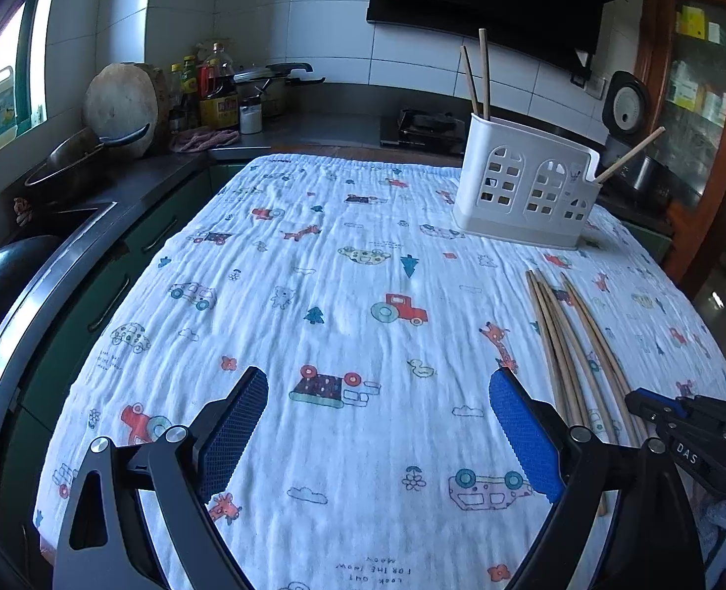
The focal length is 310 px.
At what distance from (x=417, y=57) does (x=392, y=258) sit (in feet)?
3.350

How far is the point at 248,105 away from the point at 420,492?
903mm

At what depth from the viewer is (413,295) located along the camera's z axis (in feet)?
0.871

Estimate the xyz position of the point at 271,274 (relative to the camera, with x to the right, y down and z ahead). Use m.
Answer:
(-0.084, -0.019, 0.272)

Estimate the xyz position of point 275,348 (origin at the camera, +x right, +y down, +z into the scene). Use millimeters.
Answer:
(-64, 39, 214)

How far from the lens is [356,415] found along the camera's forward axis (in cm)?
18.0

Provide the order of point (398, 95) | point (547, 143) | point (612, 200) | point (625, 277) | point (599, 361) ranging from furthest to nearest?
point (398, 95), point (612, 200), point (625, 277), point (547, 143), point (599, 361)

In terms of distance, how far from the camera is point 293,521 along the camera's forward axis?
0.127 meters

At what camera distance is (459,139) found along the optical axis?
31.27 inches

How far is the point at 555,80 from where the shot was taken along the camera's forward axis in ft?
2.702

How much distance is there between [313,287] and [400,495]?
18.2 centimetres

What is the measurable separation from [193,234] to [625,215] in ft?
3.563

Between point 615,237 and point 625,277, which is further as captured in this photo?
point 615,237

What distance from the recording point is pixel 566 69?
28.85 inches

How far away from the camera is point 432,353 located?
21.9 cm

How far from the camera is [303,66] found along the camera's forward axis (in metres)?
0.751

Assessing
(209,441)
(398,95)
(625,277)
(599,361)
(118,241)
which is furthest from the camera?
(398,95)

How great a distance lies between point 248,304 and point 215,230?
144 mm

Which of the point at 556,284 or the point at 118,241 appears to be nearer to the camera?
the point at 556,284

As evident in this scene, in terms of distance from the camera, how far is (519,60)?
80.0 centimetres

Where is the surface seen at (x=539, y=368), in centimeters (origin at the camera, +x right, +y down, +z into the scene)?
(14.0, 6.0, 21.0)

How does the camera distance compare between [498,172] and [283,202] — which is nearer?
[498,172]

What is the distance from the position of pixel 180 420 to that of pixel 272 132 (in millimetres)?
795
